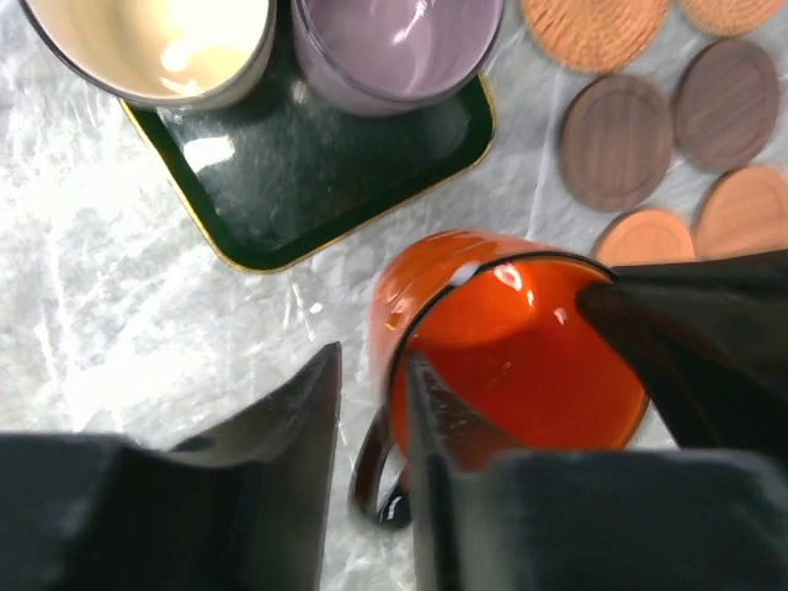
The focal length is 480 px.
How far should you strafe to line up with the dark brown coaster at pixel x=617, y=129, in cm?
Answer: right 15.4
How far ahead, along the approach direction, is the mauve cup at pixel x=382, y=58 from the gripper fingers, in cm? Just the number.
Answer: 20.2
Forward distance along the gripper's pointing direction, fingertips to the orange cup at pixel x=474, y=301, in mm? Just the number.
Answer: 40
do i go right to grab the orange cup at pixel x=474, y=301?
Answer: Yes.
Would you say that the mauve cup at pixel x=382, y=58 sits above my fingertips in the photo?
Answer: Yes.
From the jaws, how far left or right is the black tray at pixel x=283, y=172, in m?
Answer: left 0.060
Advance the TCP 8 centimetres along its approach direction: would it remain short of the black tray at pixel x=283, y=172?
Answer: Yes.
